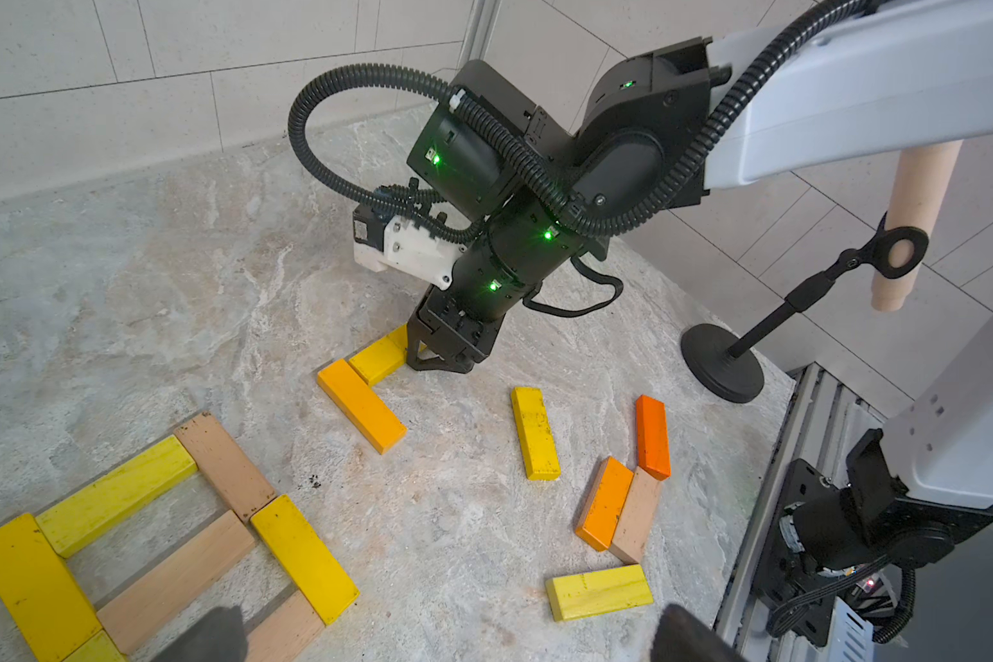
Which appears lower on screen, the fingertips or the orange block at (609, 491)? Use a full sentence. In the camera image, the fingertips appear lower than the orange block at (609, 491).
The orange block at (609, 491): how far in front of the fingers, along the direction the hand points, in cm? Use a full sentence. The forward distance from the fingertips along the approach axis to the orange block at (609, 491) is 25.3 cm.
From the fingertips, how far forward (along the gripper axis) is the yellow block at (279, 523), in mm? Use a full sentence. The forward distance from the fingertips along the approach axis to the yellow block at (279, 523) is 169 mm.
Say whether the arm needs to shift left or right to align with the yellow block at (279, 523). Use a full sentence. The side of the gripper that the yellow block at (279, 523) is on is the left.
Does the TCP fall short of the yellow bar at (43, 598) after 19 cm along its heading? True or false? False.
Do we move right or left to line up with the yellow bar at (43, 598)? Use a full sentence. Horizontally, the yellow bar at (43, 598) is offset from the gripper to the left.
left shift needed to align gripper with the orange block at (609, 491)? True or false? False.
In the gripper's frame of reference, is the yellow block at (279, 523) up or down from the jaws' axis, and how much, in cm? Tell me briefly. Shift 14.2 cm down.
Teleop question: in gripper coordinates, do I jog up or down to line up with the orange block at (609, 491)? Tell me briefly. It's down in the gripper's frame.
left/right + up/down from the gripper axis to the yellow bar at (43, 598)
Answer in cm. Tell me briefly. It's 23.8 cm left and 13.7 cm down.
